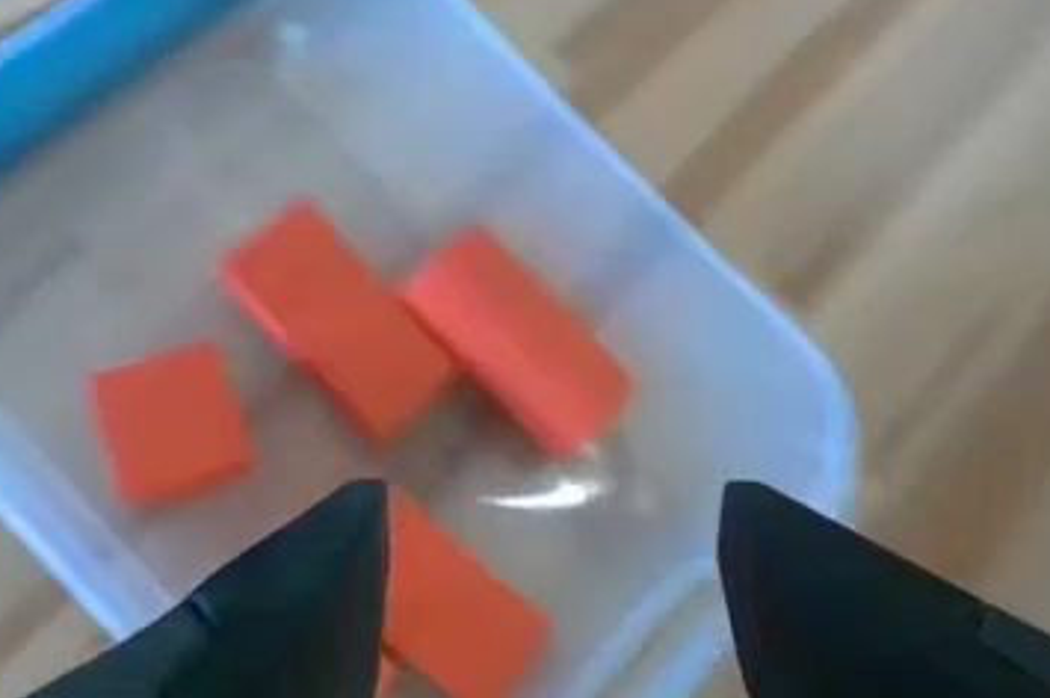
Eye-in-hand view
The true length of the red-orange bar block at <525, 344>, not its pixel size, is 6.2 centimetres.
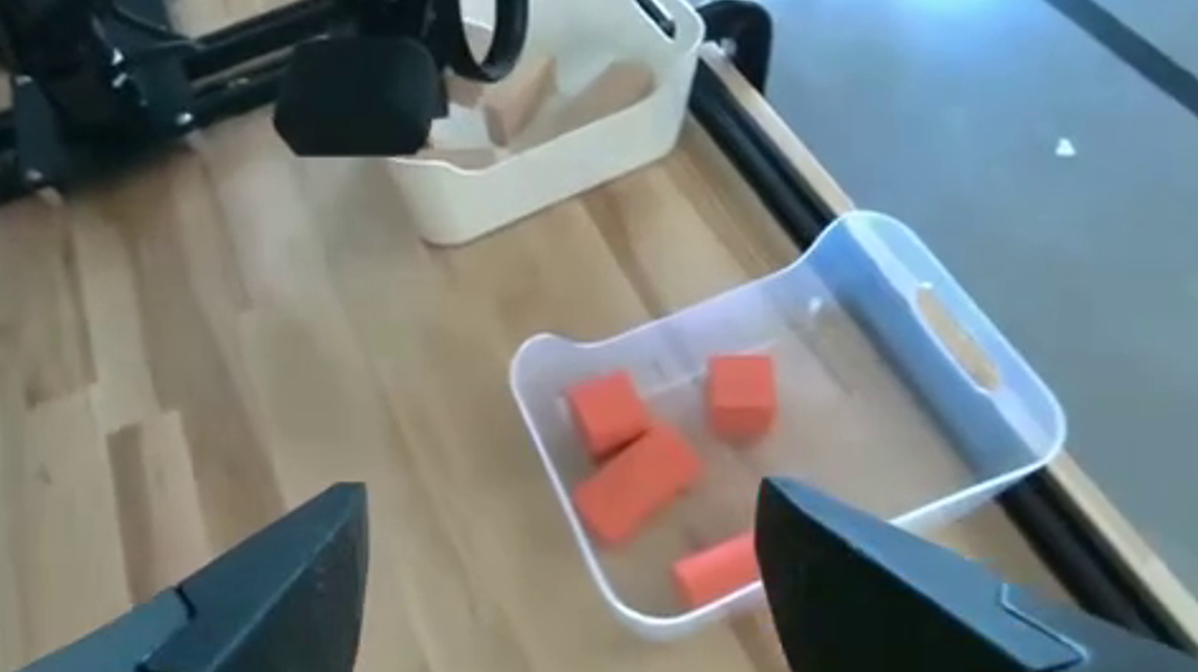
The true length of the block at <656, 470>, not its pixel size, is 6.4 centimetres.
